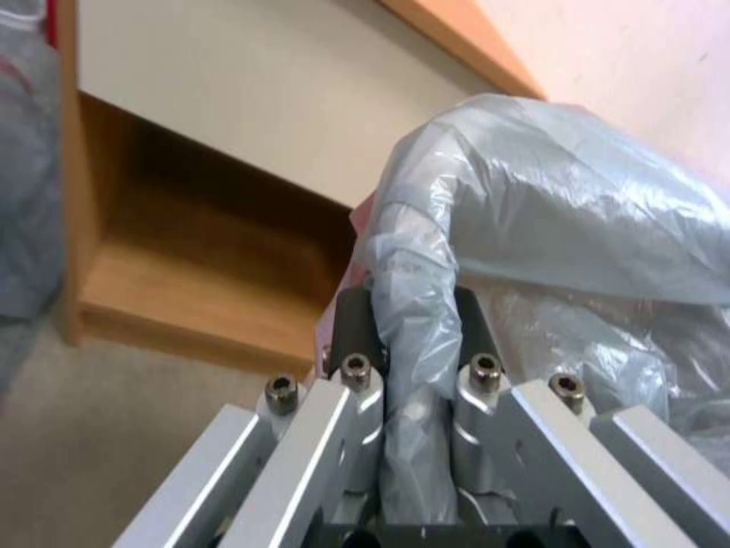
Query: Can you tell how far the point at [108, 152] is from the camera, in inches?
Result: 15.9 inches
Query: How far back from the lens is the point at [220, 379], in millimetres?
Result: 517 millimetres
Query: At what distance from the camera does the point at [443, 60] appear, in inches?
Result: 12.1 inches
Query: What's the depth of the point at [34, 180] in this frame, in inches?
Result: 17.9 inches
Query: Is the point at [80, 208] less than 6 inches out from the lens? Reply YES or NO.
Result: NO
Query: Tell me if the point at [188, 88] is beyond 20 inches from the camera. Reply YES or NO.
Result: NO
